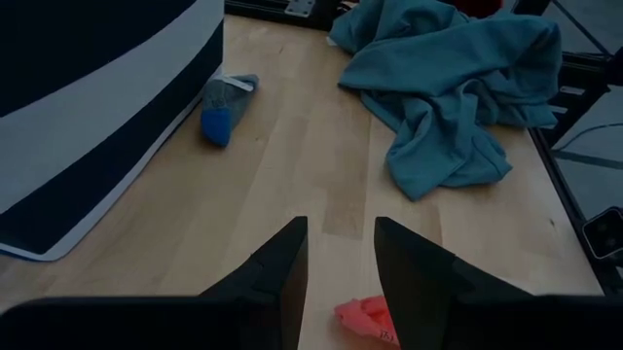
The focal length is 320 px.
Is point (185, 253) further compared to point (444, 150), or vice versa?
point (444, 150)

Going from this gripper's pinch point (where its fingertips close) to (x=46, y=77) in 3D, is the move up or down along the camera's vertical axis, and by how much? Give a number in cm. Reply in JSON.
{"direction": "up", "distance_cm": 8.3}

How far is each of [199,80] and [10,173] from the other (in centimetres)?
25.0

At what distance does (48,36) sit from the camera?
0.621 feet

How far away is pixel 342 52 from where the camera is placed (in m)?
0.589

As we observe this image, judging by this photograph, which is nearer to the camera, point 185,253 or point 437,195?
point 185,253

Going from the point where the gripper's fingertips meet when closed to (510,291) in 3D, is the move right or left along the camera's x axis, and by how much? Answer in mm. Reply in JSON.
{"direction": "right", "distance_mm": 28}

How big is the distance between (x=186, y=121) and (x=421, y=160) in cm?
30.8

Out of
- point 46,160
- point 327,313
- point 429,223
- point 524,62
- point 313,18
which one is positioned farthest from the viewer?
point 313,18

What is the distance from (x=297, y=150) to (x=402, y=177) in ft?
0.440

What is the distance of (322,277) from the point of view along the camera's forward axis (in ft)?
0.965

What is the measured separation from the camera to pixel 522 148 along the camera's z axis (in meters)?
0.460

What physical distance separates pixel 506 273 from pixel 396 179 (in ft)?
0.485

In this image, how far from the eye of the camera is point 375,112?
0.469 m

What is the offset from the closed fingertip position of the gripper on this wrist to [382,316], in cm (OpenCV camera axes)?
(4.5, 9.2, 14.4)

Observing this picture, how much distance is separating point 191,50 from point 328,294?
305 mm

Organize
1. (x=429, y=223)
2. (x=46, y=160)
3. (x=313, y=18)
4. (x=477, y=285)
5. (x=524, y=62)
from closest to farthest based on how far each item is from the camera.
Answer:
(x=477, y=285) < (x=46, y=160) < (x=429, y=223) < (x=524, y=62) < (x=313, y=18)

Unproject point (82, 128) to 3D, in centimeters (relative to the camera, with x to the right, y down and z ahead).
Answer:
(-18.0, -3.9, 24.2)

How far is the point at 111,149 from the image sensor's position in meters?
0.285

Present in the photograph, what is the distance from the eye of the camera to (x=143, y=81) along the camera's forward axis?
294 mm

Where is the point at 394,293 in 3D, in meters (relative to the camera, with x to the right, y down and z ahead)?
(0.023, 0.032, 0.088)

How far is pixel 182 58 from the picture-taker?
35.0 cm

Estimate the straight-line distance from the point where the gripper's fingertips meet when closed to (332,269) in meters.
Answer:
0.203

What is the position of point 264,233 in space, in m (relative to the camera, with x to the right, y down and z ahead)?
(-0.050, 0.056, 0.318)

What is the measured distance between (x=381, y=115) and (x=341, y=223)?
203 mm

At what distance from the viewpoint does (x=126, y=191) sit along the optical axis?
33.3 centimetres

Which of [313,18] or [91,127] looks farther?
[313,18]
